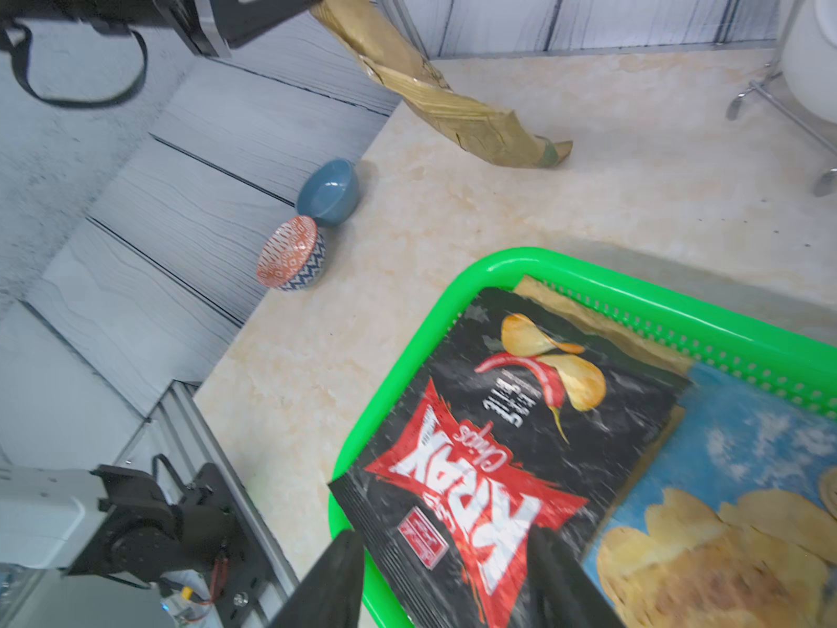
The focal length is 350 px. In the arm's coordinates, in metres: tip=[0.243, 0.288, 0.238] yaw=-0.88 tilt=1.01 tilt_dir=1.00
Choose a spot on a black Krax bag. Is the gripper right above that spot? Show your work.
Black Krax bag: pixel (495, 445)
Going straight down, the gripper lands at: (571, 533)
Offset right in the image ≈ -0.026 m
Offset up in the image ≈ 0.047 m
Image right, in the arm's axes = (cos(yaw), sin(yaw)) = (cos(-0.88), sin(-0.88)) = (0.637, -0.771)
Image up, in the arm's axes = (-sin(yaw), cos(yaw)) = (0.771, 0.637)
Move = offset right · image right + offset up · image up = -0.026 · (0.637, -0.771) + 0.047 · (0.771, 0.637) = (0.020, 0.050) m
Goal = tip + move = (0.243, 0.288) + (0.020, 0.050) = (0.263, 0.338) m
Distance to move = √(0.020² + 0.050²) = 0.054 m
Lined up (within 0.02 m)? 0.054 ≥ 0.02, so no
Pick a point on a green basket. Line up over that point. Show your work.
Green basket: pixel (402, 381)
Going straight down, the gripper lands at: (571, 533)
Offset right in the image ≈ -0.106 m
Offset up in the image ≈ 0.101 m
Image right, in the arm's axes = (cos(yaw), sin(yaw)) = (cos(-0.88), sin(-0.88)) = (0.637, -0.771)
Image up, in the arm's axes = (-sin(yaw), cos(yaw)) = (0.771, 0.637)
Move = offset right · image right + offset up · image up = -0.106 · (0.637, -0.771) + 0.101 · (0.771, 0.637) = (0.010, 0.146) m
Goal = tip + move = (0.243, 0.288) + (0.010, 0.146) = (0.253, 0.434) m
Distance to move = √(0.010² + 0.146²) = 0.146 m
Lined up to begin with (within 0.02 m)? 0.146 ≥ 0.02, so no
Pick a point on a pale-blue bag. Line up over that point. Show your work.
Pale-blue bag: pixel (755, 461)
Going straight down, the gripper lands at: (571, 533)
Offset right in the image ≈ 0.105 m
Offset up in the image ≈ 0.030 m
Image right, in the arm's axes = (cos(yaw), sin(yaw)) = (cos(-0.88), sin(-0.88)) = (0.637, -0.771)
Image up, in the arm's axes = (-sin(yaw), cos(yaw)) = (0.771, 0.637)
Move = offset right · image right + offset up · image up = 0.105 · (0.637, -0.771) + 0.030 · (0.771, 0.637) = (0.090, -0.062) m
Goal = tip + move = (0.243, 0.288) + (0.090, -0.062) = (0.333, 0.226) m
Distance to move = √(0.090² + (-0.062)²) = 0.109 m
Lined up to begin with (within 0.02 m)? 0.109 ≥ 0.02, so no
